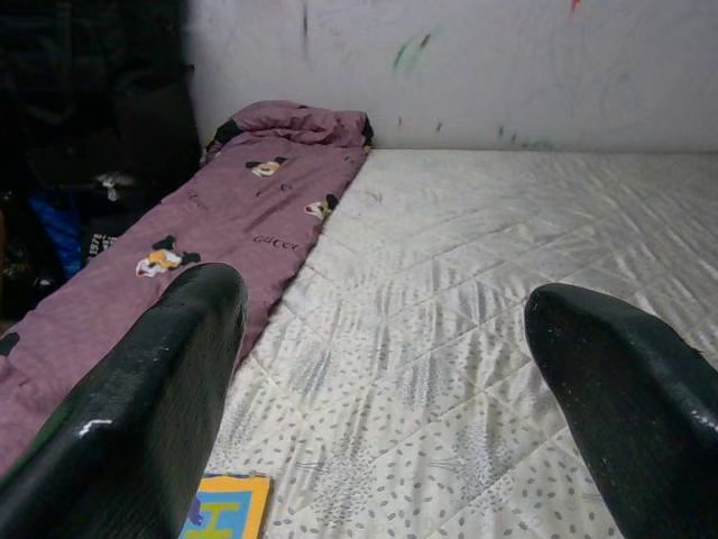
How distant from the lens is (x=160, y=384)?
0.063 meters

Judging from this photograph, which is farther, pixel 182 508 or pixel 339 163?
pixel 339 163

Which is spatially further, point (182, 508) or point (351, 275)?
point (351, 275)

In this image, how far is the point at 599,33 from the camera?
1193mm

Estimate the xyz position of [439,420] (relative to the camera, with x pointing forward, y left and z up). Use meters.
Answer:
(0.541, -0.093, -0.179)

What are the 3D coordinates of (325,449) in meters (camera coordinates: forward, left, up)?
(0.517, 0.039, -0.204)

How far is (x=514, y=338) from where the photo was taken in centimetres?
65.6

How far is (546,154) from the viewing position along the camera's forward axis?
131.3 centimetres

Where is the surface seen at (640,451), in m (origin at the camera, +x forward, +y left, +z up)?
(0.067, -0.041, -0.027)

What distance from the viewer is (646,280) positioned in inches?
30.04

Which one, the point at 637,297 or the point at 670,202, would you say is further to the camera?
the point at 670,202

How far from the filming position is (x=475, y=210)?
1.018 metres

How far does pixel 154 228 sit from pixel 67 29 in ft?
1.562

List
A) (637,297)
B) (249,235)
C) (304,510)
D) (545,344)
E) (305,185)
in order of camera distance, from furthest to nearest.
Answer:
(305,185) → (249,235) → (637,297) → (304,510) → (545,344)

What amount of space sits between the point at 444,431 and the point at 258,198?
72.2 centimetres

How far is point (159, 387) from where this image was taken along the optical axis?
6.2cm

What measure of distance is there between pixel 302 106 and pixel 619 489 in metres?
1.425

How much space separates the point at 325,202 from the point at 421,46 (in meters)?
0.592

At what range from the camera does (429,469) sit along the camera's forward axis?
486mm

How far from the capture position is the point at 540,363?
3.90 inches

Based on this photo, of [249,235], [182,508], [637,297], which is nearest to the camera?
[182,508]

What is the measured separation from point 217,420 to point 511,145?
4.673 ft

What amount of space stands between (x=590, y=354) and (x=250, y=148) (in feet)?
4.428
